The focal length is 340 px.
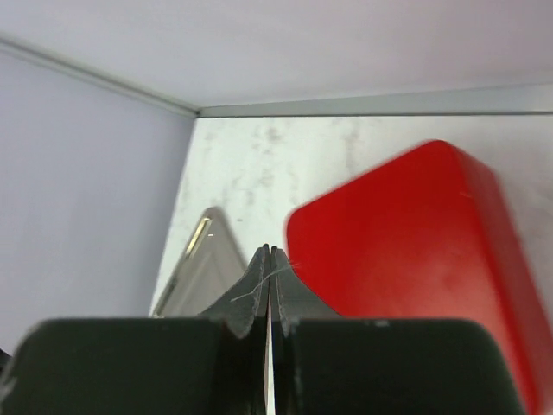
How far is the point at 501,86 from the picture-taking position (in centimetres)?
27.2

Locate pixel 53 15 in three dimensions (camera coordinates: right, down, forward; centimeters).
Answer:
(-27.7, -24.0, 41.8)

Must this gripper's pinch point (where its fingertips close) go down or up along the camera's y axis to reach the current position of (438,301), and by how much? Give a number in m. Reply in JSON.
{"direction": "down", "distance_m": 0.040}

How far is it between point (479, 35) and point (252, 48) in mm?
208

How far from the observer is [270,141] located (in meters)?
0.52

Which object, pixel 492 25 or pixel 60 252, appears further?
pixel 60 252

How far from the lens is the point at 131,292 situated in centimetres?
83.4

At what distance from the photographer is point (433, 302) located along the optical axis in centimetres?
22.0

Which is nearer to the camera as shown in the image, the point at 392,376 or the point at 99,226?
the point at 392,376

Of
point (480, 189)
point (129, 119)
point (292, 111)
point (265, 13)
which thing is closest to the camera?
point (480, 189)

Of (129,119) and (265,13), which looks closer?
(265,13)

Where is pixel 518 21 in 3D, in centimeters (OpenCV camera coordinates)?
(14.1, -10.8, 19.3)

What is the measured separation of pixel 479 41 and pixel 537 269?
6.37 inches

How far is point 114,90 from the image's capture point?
70.8 centimetres

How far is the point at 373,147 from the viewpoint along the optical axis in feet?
1.20

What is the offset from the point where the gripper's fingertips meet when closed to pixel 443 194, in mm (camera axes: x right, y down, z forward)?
(115, -30, 77)

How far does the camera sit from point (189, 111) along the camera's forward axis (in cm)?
79.3

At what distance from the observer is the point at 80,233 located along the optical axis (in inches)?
29.18

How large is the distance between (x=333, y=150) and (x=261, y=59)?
0.442 ft

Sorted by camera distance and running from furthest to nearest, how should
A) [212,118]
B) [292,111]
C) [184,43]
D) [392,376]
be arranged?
[212,118], [292,111], [184,43], [392,376]

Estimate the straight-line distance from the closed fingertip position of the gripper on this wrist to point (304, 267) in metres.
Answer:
0.18

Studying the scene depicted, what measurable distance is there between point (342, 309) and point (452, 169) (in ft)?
0.45

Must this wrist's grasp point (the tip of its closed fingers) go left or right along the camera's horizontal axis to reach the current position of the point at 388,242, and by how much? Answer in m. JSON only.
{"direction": "right", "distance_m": 0.087}

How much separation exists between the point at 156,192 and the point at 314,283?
2.002 ft

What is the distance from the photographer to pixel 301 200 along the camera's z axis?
0.44 metres

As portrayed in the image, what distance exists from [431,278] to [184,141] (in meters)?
0.71

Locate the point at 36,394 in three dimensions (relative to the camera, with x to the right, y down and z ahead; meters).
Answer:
(-0.021, 0.017, 0.030)
